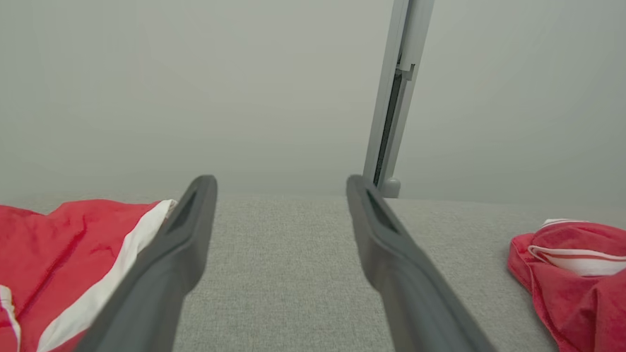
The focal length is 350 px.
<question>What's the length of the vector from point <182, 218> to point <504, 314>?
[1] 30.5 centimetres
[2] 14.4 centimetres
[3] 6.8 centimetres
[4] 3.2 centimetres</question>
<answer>[1] 30.5 centimetres</answer>
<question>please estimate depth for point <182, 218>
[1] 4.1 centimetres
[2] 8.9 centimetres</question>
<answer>[2] 8.9 centimetres</answer>
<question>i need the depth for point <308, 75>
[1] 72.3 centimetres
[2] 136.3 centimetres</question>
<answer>[1] 72.3 centimetres</answer>
